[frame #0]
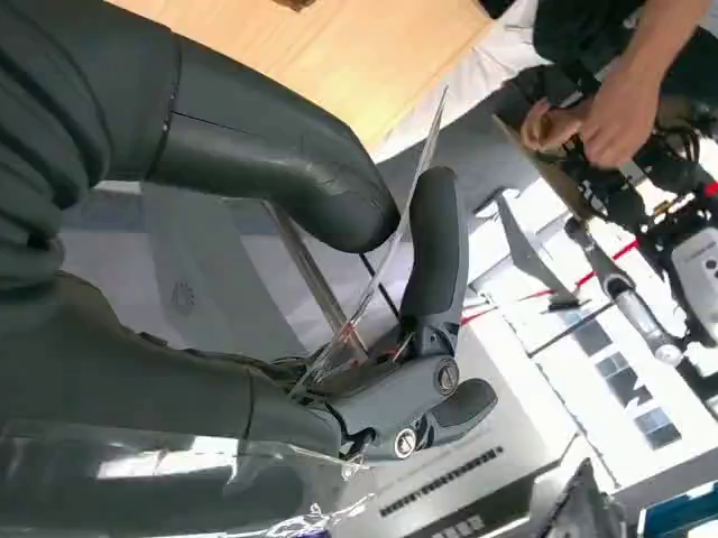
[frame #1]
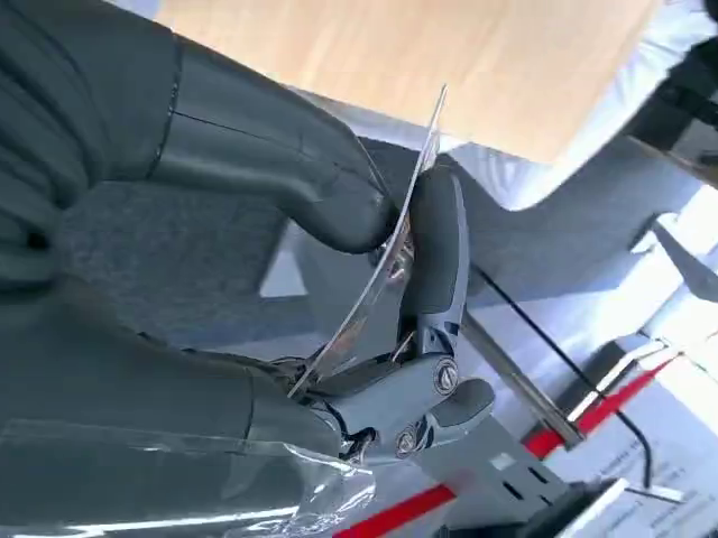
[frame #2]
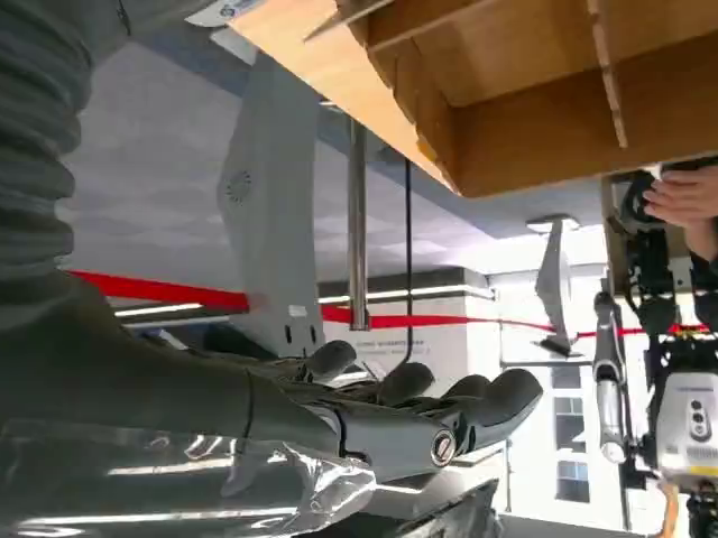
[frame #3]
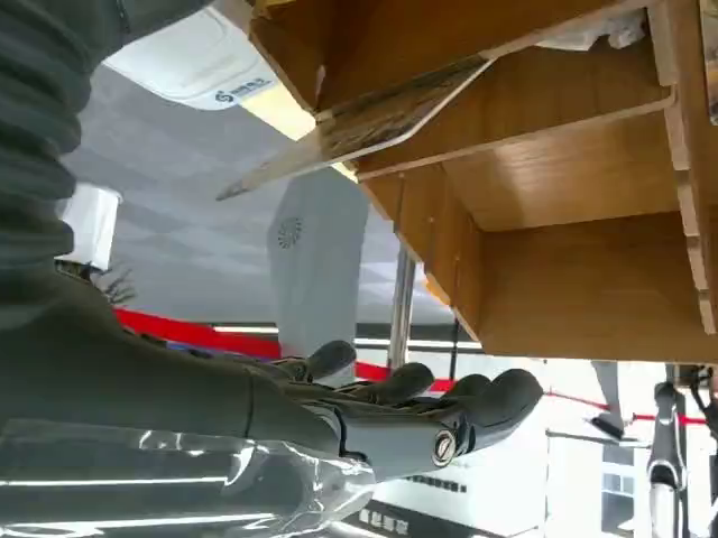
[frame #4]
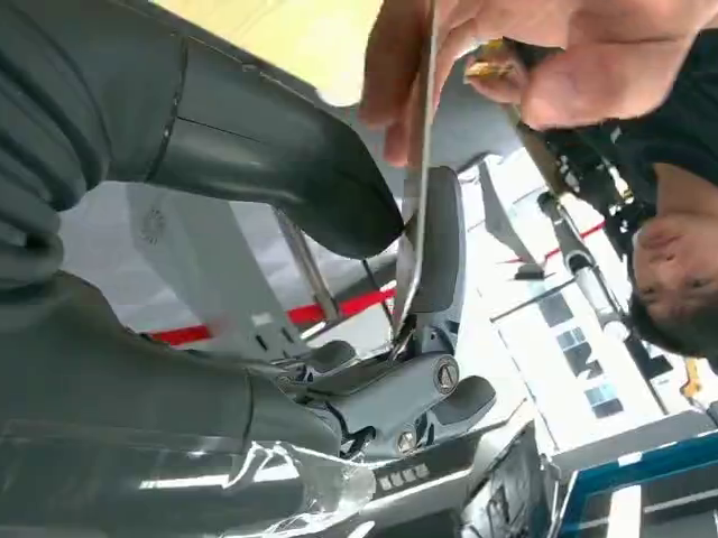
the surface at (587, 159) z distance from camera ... 1.8 m
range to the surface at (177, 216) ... 1.3 m
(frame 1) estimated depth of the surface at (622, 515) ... 4.6 m
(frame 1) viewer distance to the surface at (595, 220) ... 2.6 m
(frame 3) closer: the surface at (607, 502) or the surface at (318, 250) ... The surface at (318, 250)
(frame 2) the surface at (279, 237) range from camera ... 1.3 m
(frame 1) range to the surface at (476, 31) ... 0.4 m
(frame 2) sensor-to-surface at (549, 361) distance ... 5.7 m
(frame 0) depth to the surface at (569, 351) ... 5.6 m
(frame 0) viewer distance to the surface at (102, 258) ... 1.9 m
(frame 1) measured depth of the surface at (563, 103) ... 0.5 m
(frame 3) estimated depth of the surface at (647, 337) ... 0.2 m
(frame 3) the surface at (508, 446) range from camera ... 5.1 m
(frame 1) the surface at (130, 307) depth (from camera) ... 1.3 m
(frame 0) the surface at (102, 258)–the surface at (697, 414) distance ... 5.7 m
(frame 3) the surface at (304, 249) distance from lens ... 1.3 m
